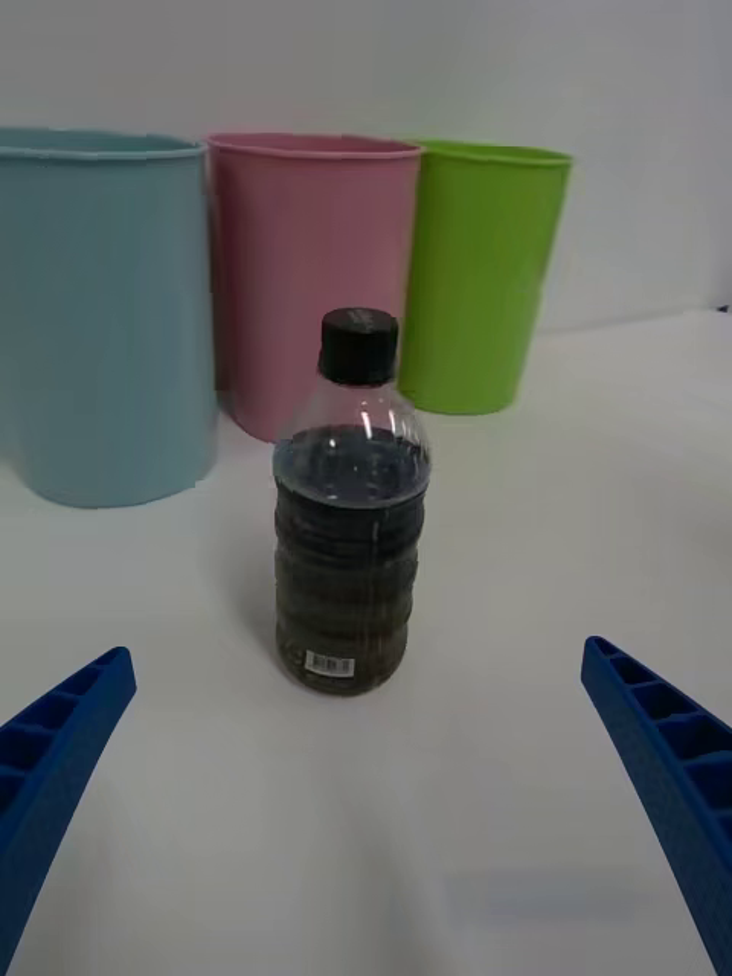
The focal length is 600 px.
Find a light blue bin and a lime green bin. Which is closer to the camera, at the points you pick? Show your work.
Light blue bin: pixel (95, 322), depth: about 35.7 cm
Lime green bin: pixel (478, 276), depth: about 50.6 cm
Compare the depths: 35.7 < 50.6
Closer to the camera: light blue bin
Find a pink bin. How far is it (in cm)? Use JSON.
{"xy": [302, 276], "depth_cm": 42.8}
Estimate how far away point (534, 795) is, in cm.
25.7
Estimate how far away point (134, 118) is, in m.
0.45
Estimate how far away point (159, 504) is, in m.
0.44
